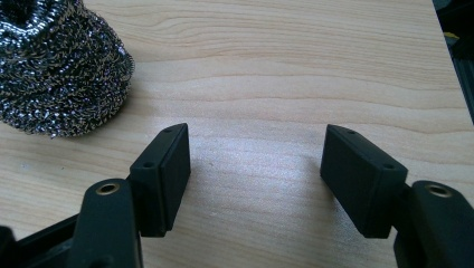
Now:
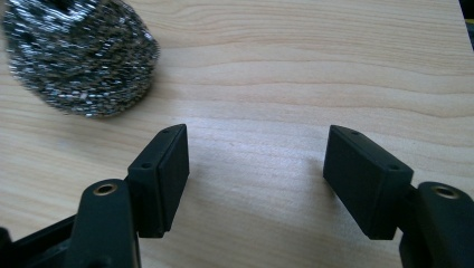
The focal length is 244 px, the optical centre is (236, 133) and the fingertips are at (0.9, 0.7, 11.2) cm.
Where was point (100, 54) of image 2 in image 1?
[63, 70]
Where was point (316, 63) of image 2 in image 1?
[300, 77]
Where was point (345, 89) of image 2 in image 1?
[330, 105]
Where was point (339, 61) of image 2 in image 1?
[322, 76]
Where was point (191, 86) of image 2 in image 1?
[170, 102]
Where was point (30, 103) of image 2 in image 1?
out of view
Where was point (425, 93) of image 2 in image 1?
[409, 108]
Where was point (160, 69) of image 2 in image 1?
[136, 84]
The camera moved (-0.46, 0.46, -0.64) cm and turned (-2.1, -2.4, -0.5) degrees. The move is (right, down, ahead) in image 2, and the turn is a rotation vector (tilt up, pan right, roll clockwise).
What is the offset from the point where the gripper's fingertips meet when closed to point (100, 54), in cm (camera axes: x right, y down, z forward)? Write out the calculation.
Same point in image 1: (63, 70)
Lens distortion: small
Corrected for the turn = (63, 70) rotated by (2.1, 2.4, 0.5) degrees = (77, 61)
Parallax in x = 77 - 100 = -23 px
Pixels from centre = 77 - 236 = -159 px
Depth = (focal length * move right - pixels from centre * move ahead) / parallax = (244 * (-0.46) - (-159) * (-0.64)) / (-23) = (-112.24 - 101.76) / (-23) = -214 / (-23) = 9.3 cm
Right of the camera = (x - centre x) * depth / focal length = (100 - 236) * 9.3 / 244 = -5.2 cm
Down from the camera = (y - centre y) * depth / focal length = (54 - 133) * 9.3 / 244 = -3.0 cm
From the fingertips = (right, down, depth) - fingertips = (-5.2, -3.0, 9.3) - (0.9, 0.7, 11.2) = (-6.1, -3.7, -1.9) cm
Would the fingertips close on that exact spot? no
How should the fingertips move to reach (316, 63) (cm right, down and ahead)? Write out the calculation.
Same point in image 1: (300, 77)
Lens distortion: small
Corrected for the turn = (300, 77) rotated by (2.1, 2.4, 0.5) degrees = (312, 67)
Parallax in x = 312 - 316 = -4 px, too small to triangulate
Depth ~ 14.0 cm
Right of the camera = (x - centre x) * depth / focal length = (316 - 236) * 14.0 / 244 = 4.6 cm
Down from the camera = (y - centre y) * depth / focal length = (63 - 133) * 14.0 / 244 = -4.0 cm
From the fingertips = (right, down, depth) - fingertips = (4.6, -4.0, 14.0) - (0.9, 0.7, 11.2) = (3.7, -4.7, 2.8) cm
Would the fingertips close on that exact spot? no
